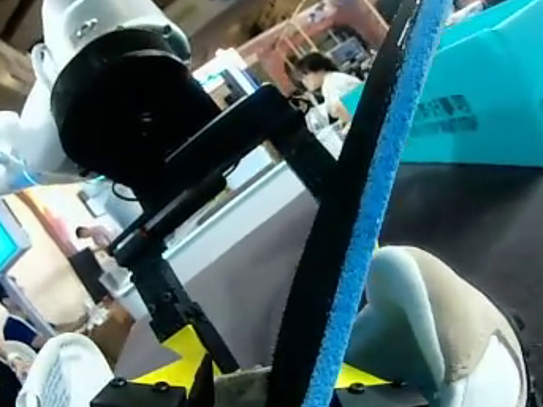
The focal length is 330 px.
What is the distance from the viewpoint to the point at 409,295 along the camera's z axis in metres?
0.091

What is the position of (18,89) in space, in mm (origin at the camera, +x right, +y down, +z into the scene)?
(-4062, -1966, 4035)

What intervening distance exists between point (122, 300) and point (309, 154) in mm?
1294

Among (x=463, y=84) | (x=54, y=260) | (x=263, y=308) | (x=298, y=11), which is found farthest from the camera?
(x=298, y=11)

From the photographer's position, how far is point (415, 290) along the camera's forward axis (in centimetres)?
8.9

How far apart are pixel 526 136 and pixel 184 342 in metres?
0.338

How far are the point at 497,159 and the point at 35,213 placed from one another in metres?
4.933

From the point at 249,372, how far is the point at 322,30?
6.772 meters

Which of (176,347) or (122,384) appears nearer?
(122,384)

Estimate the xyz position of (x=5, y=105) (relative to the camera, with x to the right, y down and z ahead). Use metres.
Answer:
(-4.051, -1.627, 3.768)

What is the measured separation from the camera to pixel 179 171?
171 mm

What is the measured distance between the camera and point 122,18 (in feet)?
0.619

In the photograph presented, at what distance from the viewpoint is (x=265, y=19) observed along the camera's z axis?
595.6cm

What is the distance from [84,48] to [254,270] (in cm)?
47.0

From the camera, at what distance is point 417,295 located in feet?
0.288

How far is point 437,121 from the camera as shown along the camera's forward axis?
0.368 m

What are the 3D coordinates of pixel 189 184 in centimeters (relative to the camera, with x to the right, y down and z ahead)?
(-4.4, -1.0, 17.3)

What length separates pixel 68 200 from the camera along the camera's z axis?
408.8cm

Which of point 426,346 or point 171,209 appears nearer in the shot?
point 426,346

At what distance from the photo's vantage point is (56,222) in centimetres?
390.6

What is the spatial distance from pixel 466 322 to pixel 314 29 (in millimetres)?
6806

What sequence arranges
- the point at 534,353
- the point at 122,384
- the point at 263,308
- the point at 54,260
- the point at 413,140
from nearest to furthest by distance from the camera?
the point at 122,384 < the point at 534,353 < the point at 263,308 < the point at 413,140 < the point at 54,260

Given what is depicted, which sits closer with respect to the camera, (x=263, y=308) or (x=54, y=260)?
(x=263, y=308)
